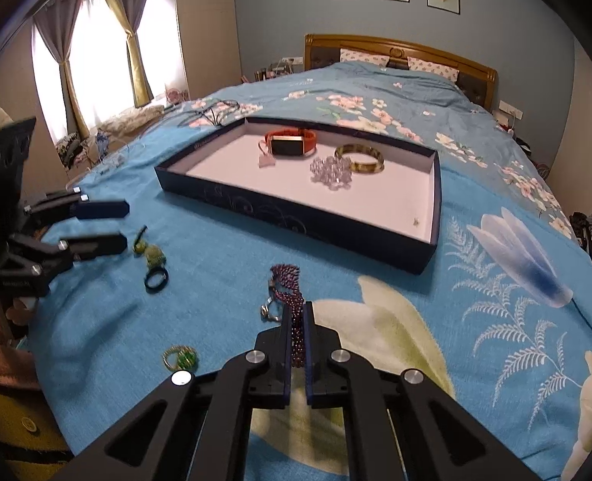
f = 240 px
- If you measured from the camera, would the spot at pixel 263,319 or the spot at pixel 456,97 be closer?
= spot at pixel 263,319
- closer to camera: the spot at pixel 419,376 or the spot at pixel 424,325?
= spot at pixel 419,376
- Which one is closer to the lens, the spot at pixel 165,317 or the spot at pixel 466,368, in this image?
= spot at pixel 466,368
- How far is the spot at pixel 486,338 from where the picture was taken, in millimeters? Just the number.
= 114
